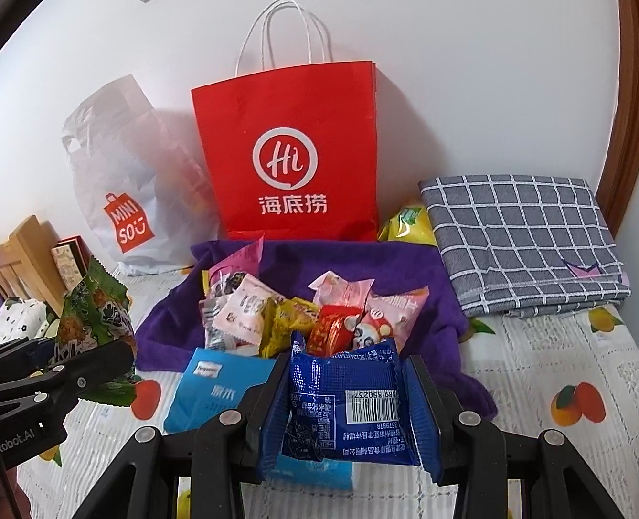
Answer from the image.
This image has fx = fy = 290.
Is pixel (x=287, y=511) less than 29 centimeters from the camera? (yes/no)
Yes
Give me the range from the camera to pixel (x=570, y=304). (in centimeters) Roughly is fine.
28 centimeters
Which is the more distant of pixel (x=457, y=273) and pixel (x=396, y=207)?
Pixel (x=396, y=207)
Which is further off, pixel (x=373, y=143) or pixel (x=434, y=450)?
Pixel (x=373, y=143)
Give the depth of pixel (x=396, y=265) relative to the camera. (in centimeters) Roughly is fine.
38 centimeters
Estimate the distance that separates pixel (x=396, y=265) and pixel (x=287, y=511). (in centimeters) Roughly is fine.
31 centimeters
